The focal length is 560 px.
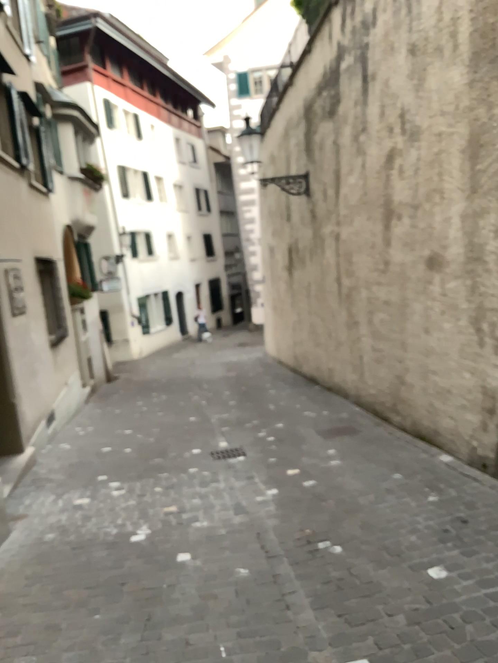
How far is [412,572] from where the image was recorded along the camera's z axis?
2951 millimetres

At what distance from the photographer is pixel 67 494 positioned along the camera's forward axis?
4961 mm

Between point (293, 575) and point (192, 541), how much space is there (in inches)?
34.7

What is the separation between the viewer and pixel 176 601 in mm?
2963

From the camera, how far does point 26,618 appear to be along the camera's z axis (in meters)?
2.89

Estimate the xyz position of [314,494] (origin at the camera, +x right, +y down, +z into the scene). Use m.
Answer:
(0.49, 1.28, 4.35)

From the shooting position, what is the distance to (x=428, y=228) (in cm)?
461

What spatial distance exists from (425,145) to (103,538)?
386 centimetres

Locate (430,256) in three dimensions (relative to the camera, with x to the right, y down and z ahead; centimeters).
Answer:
(148, -60, 462)

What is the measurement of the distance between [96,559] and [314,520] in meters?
1.45

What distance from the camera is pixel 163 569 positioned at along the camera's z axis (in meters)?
3.34

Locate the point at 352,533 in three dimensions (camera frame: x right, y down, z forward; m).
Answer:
(0.64, 1.28, 3.53)

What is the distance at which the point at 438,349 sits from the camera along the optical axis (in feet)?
15.3

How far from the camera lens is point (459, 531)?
3.35 metres

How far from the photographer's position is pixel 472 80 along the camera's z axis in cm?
398

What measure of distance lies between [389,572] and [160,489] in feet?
8.12
